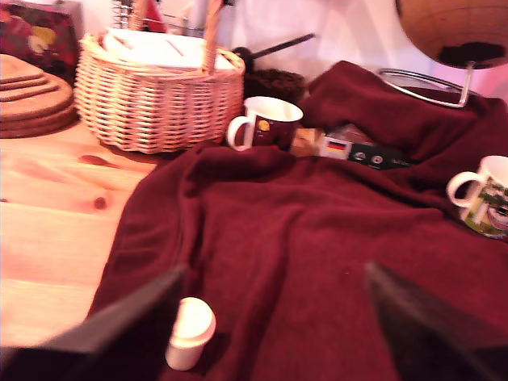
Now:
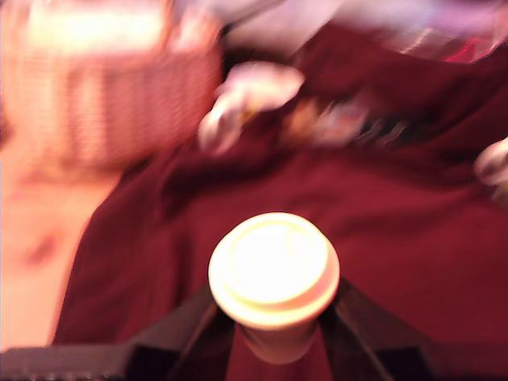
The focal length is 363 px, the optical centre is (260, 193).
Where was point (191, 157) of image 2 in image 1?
[215, 151]
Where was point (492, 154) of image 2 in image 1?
[459, 180]
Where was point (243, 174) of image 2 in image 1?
[254, 170]
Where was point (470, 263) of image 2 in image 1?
[422, 259]
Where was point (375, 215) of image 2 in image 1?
[354, 214]
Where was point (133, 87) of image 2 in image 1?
[179, 93]
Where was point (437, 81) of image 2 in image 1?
[421, 116]
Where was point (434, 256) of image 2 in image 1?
[394, 250]
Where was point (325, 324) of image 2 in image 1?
on the gripper
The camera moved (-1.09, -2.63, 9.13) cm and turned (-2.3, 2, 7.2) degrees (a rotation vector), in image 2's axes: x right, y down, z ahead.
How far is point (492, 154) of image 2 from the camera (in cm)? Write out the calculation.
Match in image 1: (459, 180)
Lens distortion: small
Corrected for the turn = (459, 180) rotated by (2.3, -2, -7.2) degrees = (439, 142)
Shift in x = 439 - 492 = -53 px
Pixels from centre = 439 - 260 = 179 px
Depth = (focal length * move right - pixels from centre * move ahead) / shift = (363 * (-1.09) - 179 * 9.13) / (-53) = (-395.67 - 1634.27) / (-53) = -2029.94 / (-53) = 38.3 cm
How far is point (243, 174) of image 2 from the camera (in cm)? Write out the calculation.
Match in image 1: (254, 170)
Lens distortion: small
Corrected for the turn = (254, 170) rotated by (2.3, -2, -7.2) degrees = (238, 157)
Shift in y = 157 - 174 = -17 px
Pixels from centre = 157 - 193 = -36 px
Depth = (focal length * move down - pixels from centre * move ahead) / shift = (363 * (-2.63) - (-36) * 9.13) / (-17) = (-954.69 - (-328.68)) / (-17) = -626.01 / (-17) = 36.8 cm
